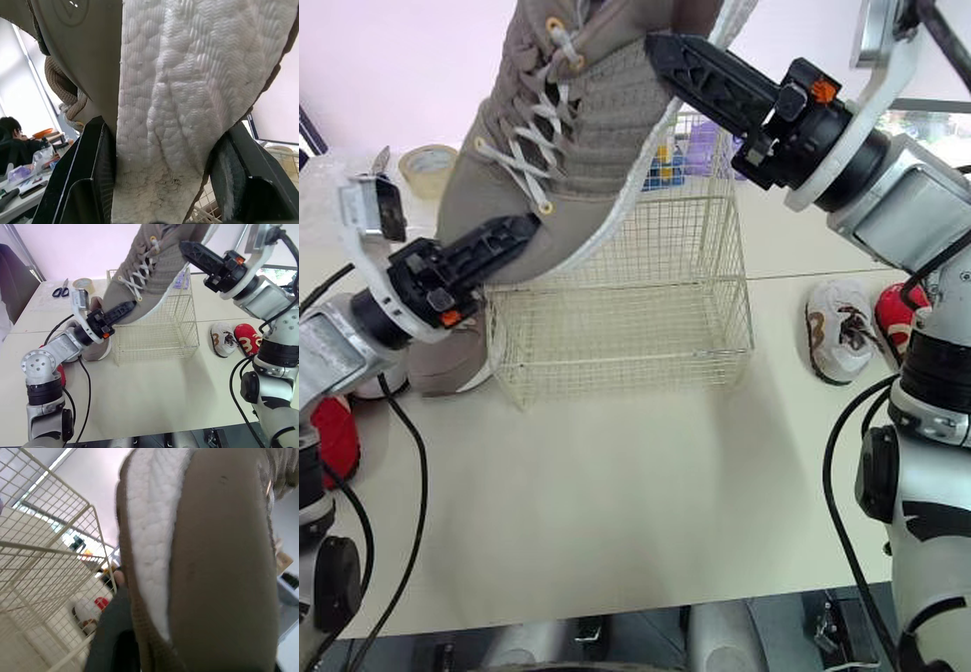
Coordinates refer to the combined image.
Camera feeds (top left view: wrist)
Q: Under 0.13 meters from the camera, the point at [110, 47]?
A: Yes
Q: Taking depth into account, what's the distance between the white sole seen at [192, 85] and the point at [211, 2]? Tell me briefly.
A: 0.023 meters or so.
Q: How far is the white sole seen at [192, 85] from me, looking through this camera? Tell me briefly.
A: Depth: 0.060 meters.
Q: The point at [211, 2] — depth? Tell me briefly.
A: Estimated at 0.063 meters.
Q: the depth at the point at [131, 116]? Tell me briefly.
A: Around 0.067 meters.
Q: Which is further into the scene, the point at [215, 8] or the point at [115, 187]? Answer in a sentence.
A: That would be the point at [115, 187].
Q: How far back from the lens is the point at [79, 48]? Answer in a sentence.
A: The point at [79, 48] sits about 0.069 meters away.
